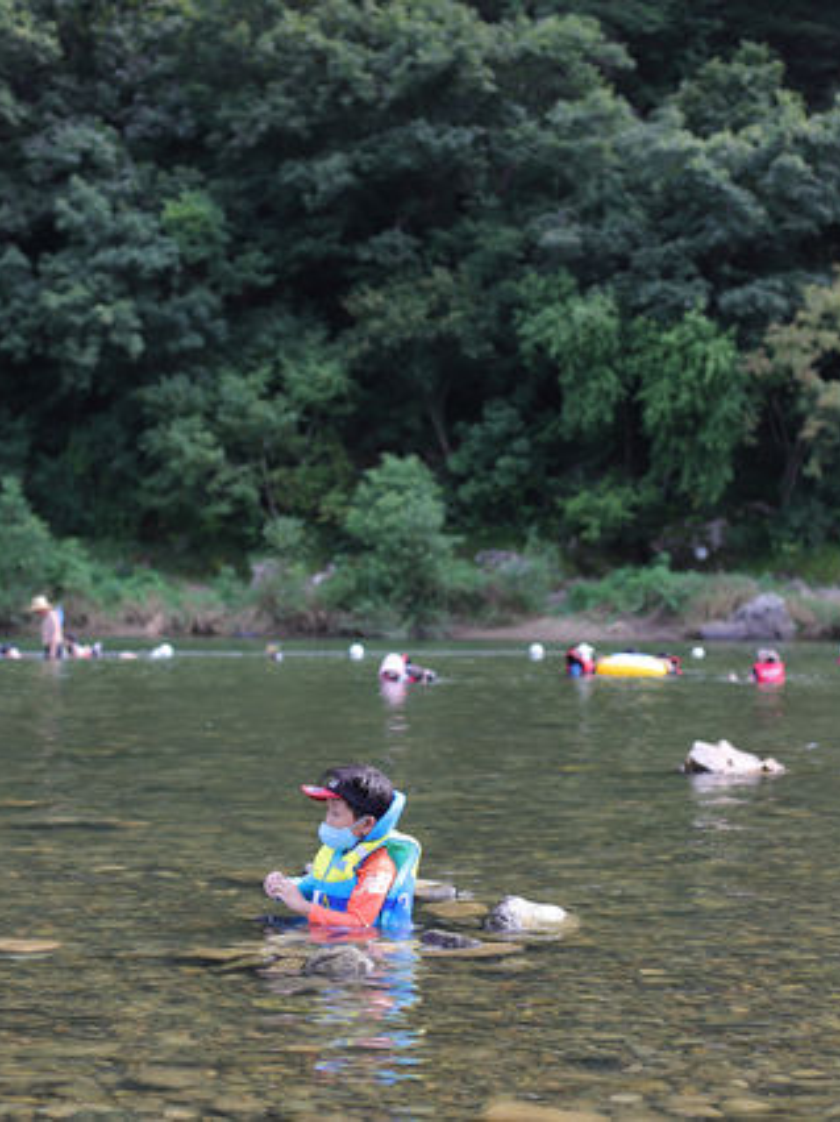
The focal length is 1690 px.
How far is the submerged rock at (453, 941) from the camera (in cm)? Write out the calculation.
Edge pixels: (417, 936), (481, 945)
Real span ≈ 27.5 cm
Apparent span = √((481 - 417)² + (945 - 936)²) = 65 px
Depth = focal length × real span / apparent span = 1690 × 27.5 / 65 = 715.0 cm
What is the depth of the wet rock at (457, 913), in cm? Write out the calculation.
Edge pixels: (416, 908), (486, 915)
Real span ≈ 33.2 cm
Apparent span = √((486 - 416)² + (915 - 908)²) = 70 px
Depth = focal length × real span / apparent span = 1690 × 33.2 / 70 = 801.5 cm
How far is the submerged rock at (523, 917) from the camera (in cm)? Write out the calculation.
Edge pixels: (485, 918), (573, 918)
Real span ≈ 39.3 cm
Apparent span = 573 - 485 = 88 px
Depth = focal length × real span / apparent span = 1690 × 39.3 / 88 = 754.7 cm
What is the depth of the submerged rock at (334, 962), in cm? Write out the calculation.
Edge pixels: (304, 962), (375, 962)
Real span ≈ 28.1 cm
Apparent span = 375 - 304 = 71 px
Depth = focal length × real span / apparent span = 1690 × 28.1 / 71 = 668.9 cm
